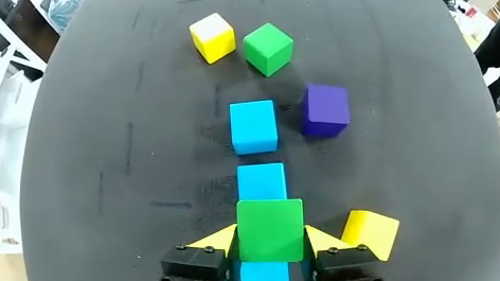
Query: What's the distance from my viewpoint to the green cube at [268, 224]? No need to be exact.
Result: 101 mm
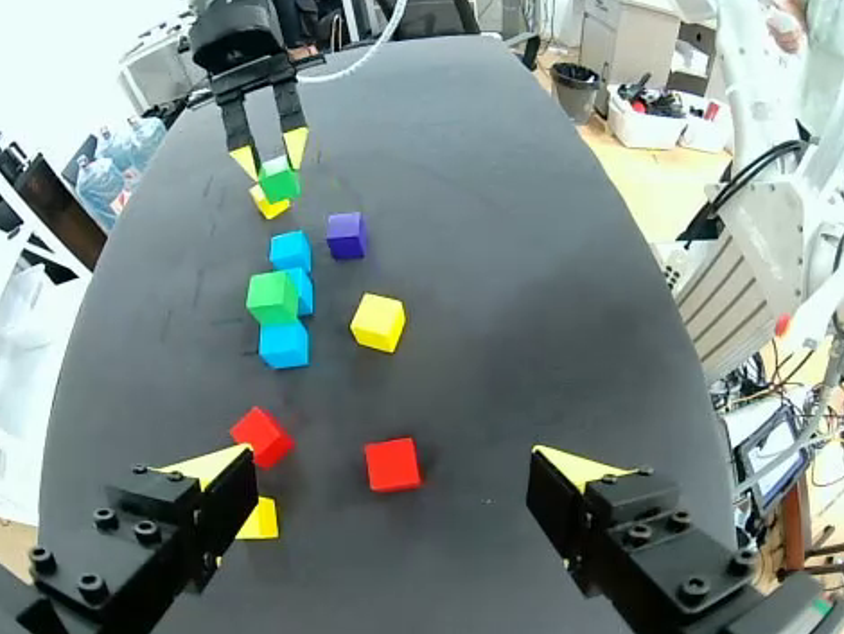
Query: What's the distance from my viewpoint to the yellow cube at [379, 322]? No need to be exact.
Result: 277 mm
